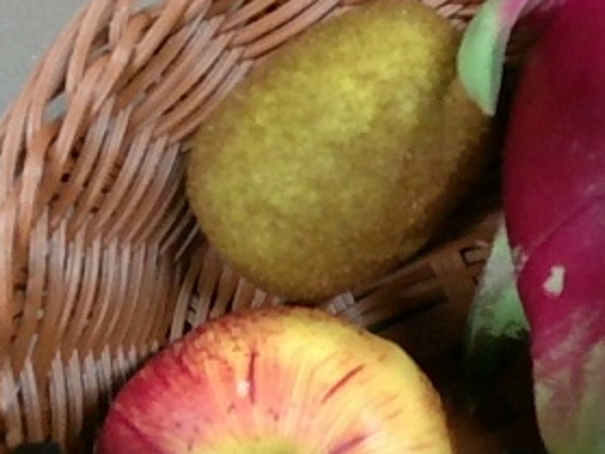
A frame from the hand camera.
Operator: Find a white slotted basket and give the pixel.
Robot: not found
